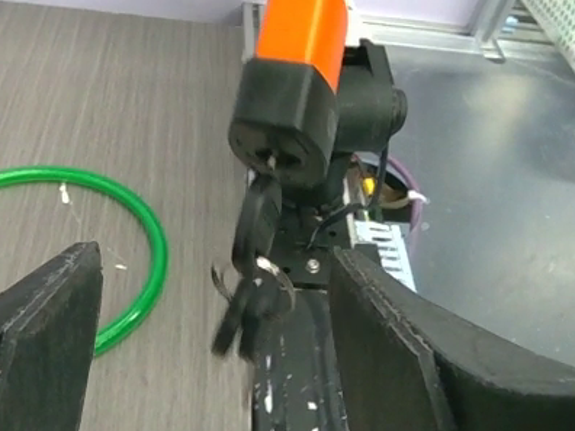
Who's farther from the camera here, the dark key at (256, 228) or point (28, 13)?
Point (28, 13)
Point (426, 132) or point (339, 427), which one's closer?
Point (339, 427)
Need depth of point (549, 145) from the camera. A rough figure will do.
66 centimeters
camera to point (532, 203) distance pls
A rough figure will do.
60 centimeters
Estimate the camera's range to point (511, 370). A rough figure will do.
8 centimeters
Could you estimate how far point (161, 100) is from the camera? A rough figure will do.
60 centimeters
